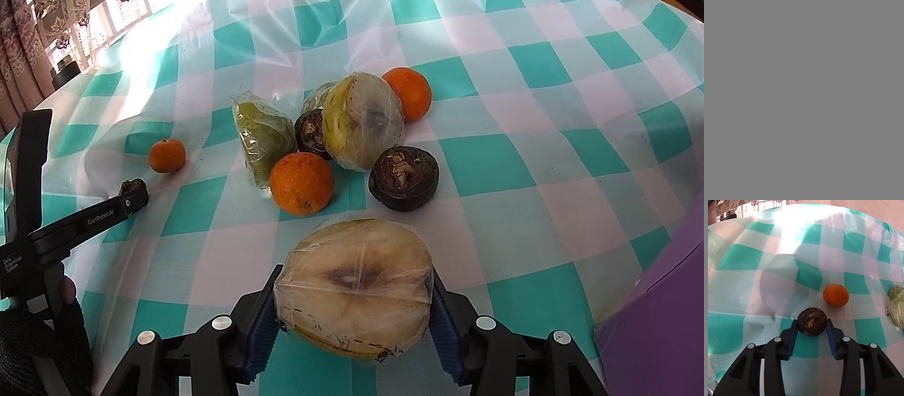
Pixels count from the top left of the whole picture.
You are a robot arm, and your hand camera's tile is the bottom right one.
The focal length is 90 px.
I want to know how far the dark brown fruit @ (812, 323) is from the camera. About 108 millimetres.
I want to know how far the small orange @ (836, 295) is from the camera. About 134 millimetres.
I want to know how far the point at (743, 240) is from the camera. About 96 millimetres.
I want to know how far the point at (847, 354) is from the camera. About 58 millimetres.
